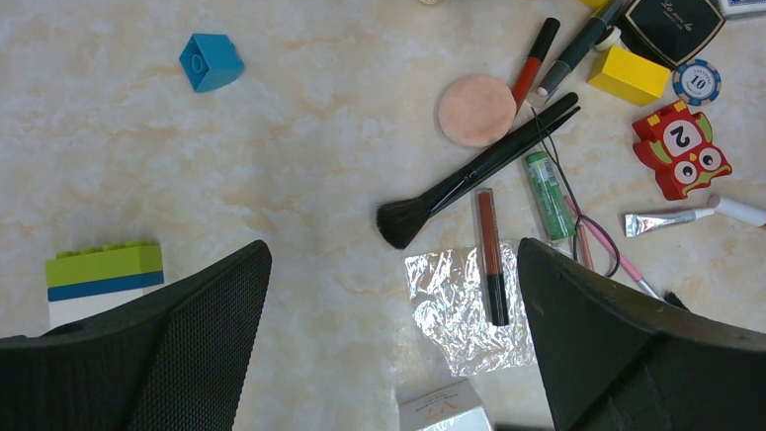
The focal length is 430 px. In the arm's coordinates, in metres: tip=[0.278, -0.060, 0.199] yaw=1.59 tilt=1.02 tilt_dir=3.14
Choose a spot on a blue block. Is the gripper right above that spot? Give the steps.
Blue block: pixel (212, 65)
Where the gripper would land: (385, 255)
Offset right in the picture ≈ -0.127 m
Offset up in the picture ≈ 0.136 m
Picture right, in the arm's axes = (cos(yaw), sin(yaw)) = (cos(1.59), sin(1.59)) = (-0.019, 1.000)
Picture up, in the arm's axes = (-sin(yaw), cos(yaw)) = (-1.000, -0.019)
Move = offset right · picture right + offset up · picture up = -0.127 · (-0.019, 1.000) + 0.136 · (-1.000, -0.019) = (-0.134, -0.130) m
New position = tip + move = (0.278, -0.060) + (-0.134, -0.130) = (0.144, -0.190) m
Length of the move = √((-0.134)² + (-0.130)²) = 0.187 m
Lined up (within 0.02 m)? 0.187 ≥ 0.02, so no
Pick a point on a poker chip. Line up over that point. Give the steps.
Poker chip: pixel (696, 79)
Where the gripper would land: (385, 255)
Offset right in the picture ≈ 0.257 m
Offset up in the picture ≈ 0.145 m
Picture right, in the arm's axes = (cos(yaw), sin(yaw)) = (cos(1.59), sin(1.59)) = (-0.019, 1.000)
Picture up, in the arm's axes = (-sin(yaw), cos(yaw)) = (-1.000, -0.019)
Move = offset right · picture right + offset up · picture up = 0.257 · (-0.019, 1.000) + 0.145 · (-1.000, -0.019) = (-0.150, 0.254) m
New position = tip + move = (0.278, -0.060) + (-0.150, 0.254) = (0.128, 0.194) m
Length of the move = √((-0.150)² + 0.254²) = 0.295 m
Lined up before the move (within 0.02 m)? 0.295 ≥ 0.02, so no
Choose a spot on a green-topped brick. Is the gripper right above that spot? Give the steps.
Green-topped brick: pixel (88, 265)
Where the gripper would land: (385, 255)
Offset right in the picture ≈ -0.205 m
Offset up in the picture ≈ -0.007 m
Picture right, in the arm's axes = (cos(yaw), sin(yaw)) = (cos(1.59), sin(1.59)) = (-0.019, 1.000)
Picture up, in the arm's axes = (-sin(yaw), cos(yaw)) = (-1.000, -0.019)
Move = offset right · picture right + offset up · picture up = -0.205 · (-0.019, 1.000) + (-0.007) · (-1.000, -0.019) = (0.011, -0.205) m
New position = tip + move = (0.278, -0.060) + (0.011, -0.205) = (0.289, -0.265) m
Length of the move = √(0.011² + (-0.205)²) = 0.205 m
Lined up (within 0.02 m)? 0.205 ≥ 0.02, so no
